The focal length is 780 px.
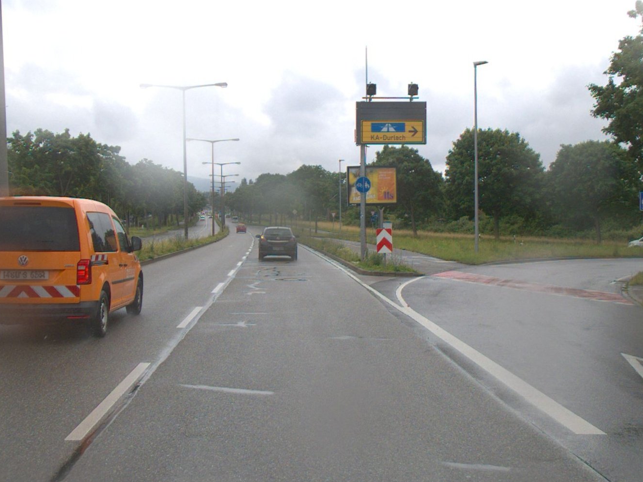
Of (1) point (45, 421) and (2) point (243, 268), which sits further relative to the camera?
(2) point (243, 268)

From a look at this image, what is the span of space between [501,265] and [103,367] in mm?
26493

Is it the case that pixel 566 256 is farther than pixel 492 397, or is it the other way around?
pixel 566 256

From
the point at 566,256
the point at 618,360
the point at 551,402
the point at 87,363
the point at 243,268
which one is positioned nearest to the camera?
the point at 551,402

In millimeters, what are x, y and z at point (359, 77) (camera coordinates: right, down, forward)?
(1380, -5721, 28570)

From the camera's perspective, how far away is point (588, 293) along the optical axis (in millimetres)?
21087

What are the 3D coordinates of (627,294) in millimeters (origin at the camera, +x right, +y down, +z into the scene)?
(8305, 1394, 21453)

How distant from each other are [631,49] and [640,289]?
35.8ft

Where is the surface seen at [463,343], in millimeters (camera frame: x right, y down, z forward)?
(1879, 1293, 10463)

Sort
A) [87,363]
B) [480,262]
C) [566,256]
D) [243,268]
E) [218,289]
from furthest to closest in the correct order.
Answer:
[566,256], [480,262], [243,268], [218,289], [87,363]

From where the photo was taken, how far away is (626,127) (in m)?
34.8

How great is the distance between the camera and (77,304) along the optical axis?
9.01 metres

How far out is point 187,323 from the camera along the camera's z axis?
11942 millimetres

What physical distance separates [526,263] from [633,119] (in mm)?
7536

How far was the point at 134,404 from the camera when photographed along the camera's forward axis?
6.55 m

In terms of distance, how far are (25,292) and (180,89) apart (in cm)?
4319

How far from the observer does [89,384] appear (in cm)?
736

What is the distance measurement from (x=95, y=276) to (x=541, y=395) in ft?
18.2

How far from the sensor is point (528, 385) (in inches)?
305

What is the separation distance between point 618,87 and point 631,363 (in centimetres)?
2370

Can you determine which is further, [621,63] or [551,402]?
[621,63]

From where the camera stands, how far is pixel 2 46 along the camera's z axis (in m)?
15.9

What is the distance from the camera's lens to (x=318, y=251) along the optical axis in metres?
47.2
